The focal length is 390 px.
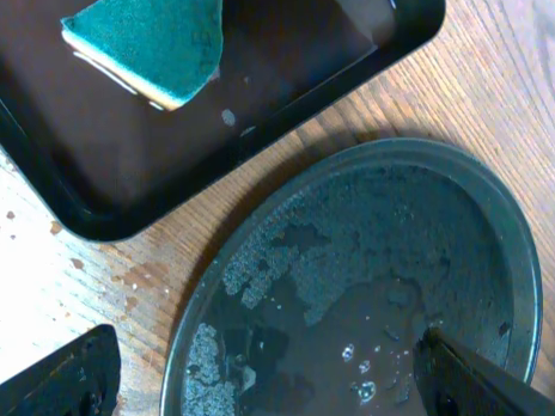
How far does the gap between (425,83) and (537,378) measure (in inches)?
13.90

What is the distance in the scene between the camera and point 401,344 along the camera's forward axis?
1.076 feet

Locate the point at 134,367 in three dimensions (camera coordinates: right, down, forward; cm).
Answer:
(-8.9, 10.0, 23.9)

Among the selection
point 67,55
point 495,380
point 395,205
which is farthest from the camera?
point 395,205

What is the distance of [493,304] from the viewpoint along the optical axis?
0.373 meters

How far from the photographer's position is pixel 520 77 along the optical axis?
357mm

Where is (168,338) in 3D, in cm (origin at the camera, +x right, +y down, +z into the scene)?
(-7.0, 8.4, 24.6)

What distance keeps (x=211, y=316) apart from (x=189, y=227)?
0.060 meters

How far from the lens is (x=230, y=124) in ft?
0.801

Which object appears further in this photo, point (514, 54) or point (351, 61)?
point (514, 54)

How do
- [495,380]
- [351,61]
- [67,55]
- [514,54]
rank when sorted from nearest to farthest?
[495,380], [67,55], [351,61], [514,54]

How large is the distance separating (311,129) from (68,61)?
15.3 centimetres

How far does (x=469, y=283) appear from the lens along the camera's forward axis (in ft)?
1.166

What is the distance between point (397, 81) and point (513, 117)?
0.140 metres

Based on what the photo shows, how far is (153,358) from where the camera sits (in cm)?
24.3

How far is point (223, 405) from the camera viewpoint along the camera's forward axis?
0.262 meters

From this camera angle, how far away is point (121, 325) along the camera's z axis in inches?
9.15

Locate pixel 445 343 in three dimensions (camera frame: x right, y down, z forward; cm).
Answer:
(3.6, 2.9, 8.3)

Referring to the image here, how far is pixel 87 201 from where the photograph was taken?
21.3 centimetres

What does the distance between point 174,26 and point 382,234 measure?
20.7 centimetres

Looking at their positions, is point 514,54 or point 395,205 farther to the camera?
point 514,54

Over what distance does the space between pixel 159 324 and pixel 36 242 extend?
0.284ft

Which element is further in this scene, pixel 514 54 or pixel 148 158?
pixel 514 54
